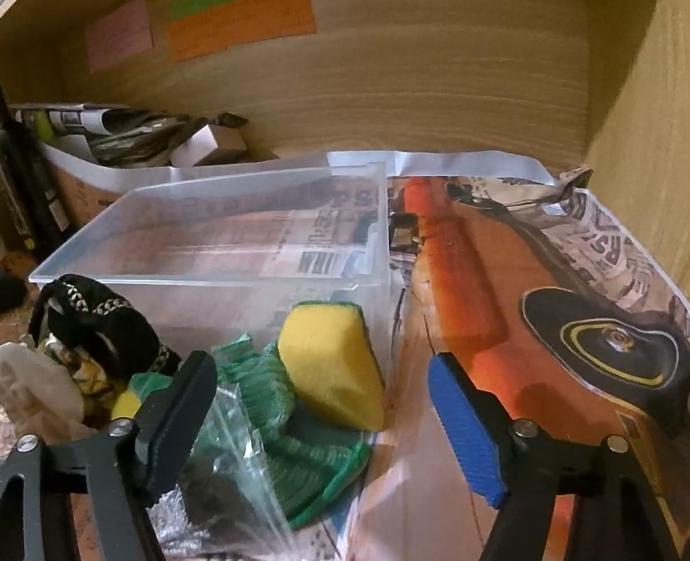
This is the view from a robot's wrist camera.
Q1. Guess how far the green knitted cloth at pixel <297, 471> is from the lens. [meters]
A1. 0.127 meters, roughly.

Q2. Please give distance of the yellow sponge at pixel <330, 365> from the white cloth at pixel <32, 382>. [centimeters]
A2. I'd say 15.9 centimeters.

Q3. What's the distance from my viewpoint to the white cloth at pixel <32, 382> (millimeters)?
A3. About 121 millimeters.

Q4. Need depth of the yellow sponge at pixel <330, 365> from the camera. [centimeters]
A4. 13.9 centimeters.

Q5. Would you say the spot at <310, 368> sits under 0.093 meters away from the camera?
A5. No.

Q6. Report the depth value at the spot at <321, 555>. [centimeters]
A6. Somewhere near 11.0 centimeters.

